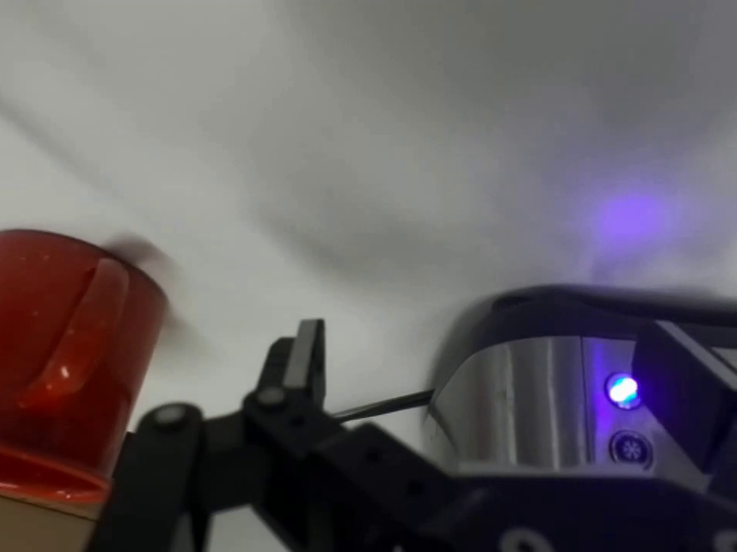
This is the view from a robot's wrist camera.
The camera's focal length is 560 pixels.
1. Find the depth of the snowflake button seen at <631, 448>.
About 15.4 centimetres
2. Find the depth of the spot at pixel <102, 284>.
About 20.0 centimetres
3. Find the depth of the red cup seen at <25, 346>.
About 18.4 centimetres
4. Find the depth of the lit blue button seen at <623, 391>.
About 16.2 centimetres
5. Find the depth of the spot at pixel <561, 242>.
About 16.8 centimetres
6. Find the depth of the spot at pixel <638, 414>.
About 15.8 centimetres
